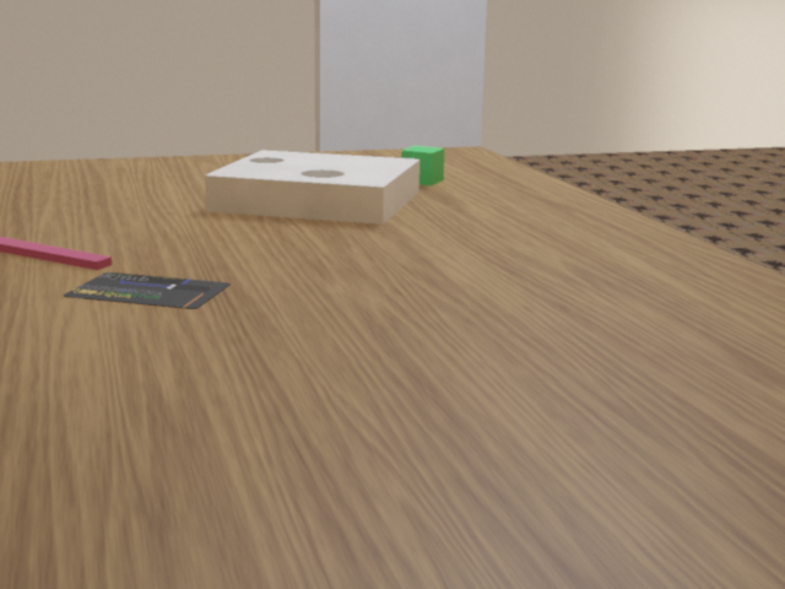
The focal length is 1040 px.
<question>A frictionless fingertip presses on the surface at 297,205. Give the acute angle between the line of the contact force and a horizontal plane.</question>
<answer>About 0°</answer>
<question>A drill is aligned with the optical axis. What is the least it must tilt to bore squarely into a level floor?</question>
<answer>About 73°</answer>
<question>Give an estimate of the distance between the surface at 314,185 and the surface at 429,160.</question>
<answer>About 172 millimetres</answer>
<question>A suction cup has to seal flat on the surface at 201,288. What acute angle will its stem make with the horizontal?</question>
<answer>About 90°</answer>
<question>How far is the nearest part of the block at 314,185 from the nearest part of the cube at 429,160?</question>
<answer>About 33 millimetres</answer>
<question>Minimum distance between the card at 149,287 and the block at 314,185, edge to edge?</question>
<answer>About 185 millimetres</answer>
